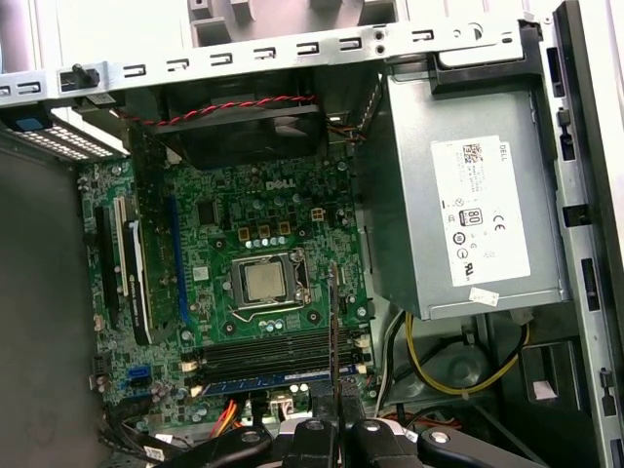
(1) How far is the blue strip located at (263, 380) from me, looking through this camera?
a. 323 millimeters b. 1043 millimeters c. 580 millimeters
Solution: a
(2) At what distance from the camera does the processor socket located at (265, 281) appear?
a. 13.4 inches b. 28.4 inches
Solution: a
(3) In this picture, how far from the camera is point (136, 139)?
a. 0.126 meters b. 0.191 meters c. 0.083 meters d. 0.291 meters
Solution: d
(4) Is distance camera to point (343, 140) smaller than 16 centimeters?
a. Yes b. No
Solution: b
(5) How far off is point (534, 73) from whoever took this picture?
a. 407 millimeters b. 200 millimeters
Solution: b
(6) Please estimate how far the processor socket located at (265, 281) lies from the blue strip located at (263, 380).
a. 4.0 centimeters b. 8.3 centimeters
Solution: b
